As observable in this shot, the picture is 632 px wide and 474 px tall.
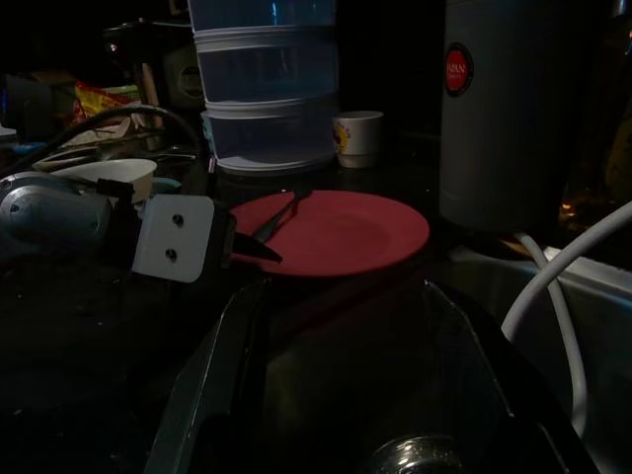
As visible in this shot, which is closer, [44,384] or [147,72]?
[44,384]

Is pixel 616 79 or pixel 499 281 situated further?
pixel 499 281

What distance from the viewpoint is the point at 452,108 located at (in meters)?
0.384

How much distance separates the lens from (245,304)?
3.56 inches

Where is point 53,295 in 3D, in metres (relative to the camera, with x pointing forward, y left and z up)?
(0.361, 0.238, -0.058)

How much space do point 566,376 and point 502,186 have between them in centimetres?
19.0

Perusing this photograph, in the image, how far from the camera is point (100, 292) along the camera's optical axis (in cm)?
36.2

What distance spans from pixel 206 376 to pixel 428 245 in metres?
0.384

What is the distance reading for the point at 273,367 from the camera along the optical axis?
1.052 ft

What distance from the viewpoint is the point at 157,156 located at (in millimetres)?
810

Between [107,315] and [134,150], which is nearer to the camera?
[107,315]

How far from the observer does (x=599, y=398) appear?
37.4 cm

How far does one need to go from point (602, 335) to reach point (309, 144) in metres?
0.468

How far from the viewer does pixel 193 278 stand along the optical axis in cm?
26.2

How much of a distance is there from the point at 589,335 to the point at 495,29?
28.7 cm

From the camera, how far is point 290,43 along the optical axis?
1.933 ft

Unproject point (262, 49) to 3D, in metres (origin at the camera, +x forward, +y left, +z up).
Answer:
(0.598, 0.081, 0.274)

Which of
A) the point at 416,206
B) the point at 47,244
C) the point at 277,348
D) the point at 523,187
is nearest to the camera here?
the point at 47,244

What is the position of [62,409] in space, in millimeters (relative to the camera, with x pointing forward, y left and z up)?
(245, 156, -109)

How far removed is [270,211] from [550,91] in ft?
1.001

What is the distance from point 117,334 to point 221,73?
462 millimetres

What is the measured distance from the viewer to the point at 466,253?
434 mm

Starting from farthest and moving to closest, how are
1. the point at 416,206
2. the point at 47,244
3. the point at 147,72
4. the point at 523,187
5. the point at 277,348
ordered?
the point at 147,72 > the point at 416,206 > the point at 523,187 > the point at 277,348 > the point at 47,244
